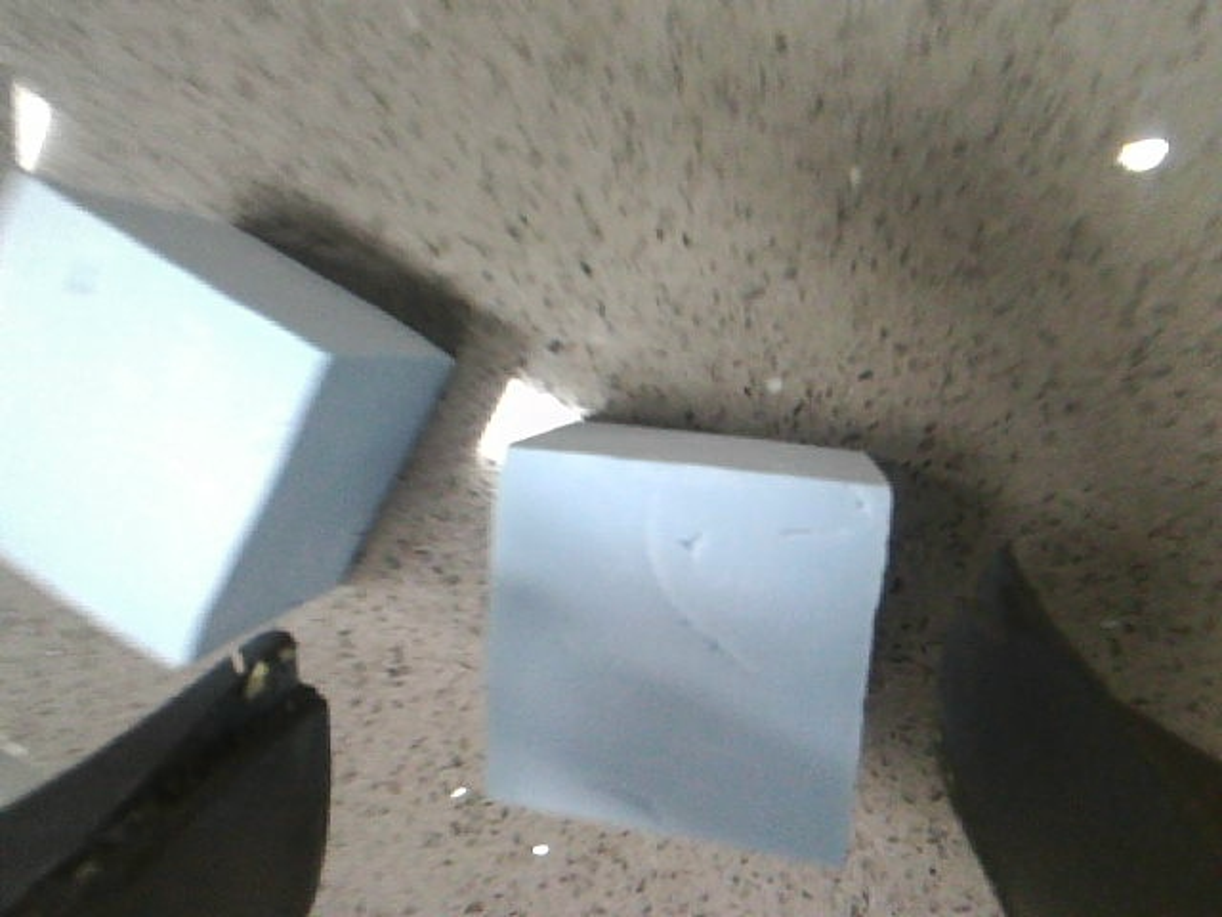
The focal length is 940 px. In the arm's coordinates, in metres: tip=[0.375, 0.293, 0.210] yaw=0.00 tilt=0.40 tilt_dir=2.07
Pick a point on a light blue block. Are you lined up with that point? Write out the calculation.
Light blue block: pixel (690, 577)
Going straight down, the gripper lands at: (663, 643)
Gap right in the picture ≈ 0.005 m
Gap up in the picture ≈ 0.010 m
Picture right, in the arm's axes = (cos(yaw), sin(yaw)) = (cos(0.00), sin(0.00)) = (1.000, 0.000)
Picture up, in the arm's axes = (-sin(yaw), cos(yaw)) = (0.000, 1.000)
Move = gap right × picture right + gap up × picture up = 0.005 × (1.000, 0.000) + 0.010 × (0.000, 1.000) = (0.005, 0.010) m
Target = tip + move = (0.375, 0.293) + (0.005, 0.010) = (0.380, 0.303) m
Length of the move = √(0.005² + 0.010²) = 0.011 m
Lined up (within 0.02 m)? 0.011 < 0.02, so yes
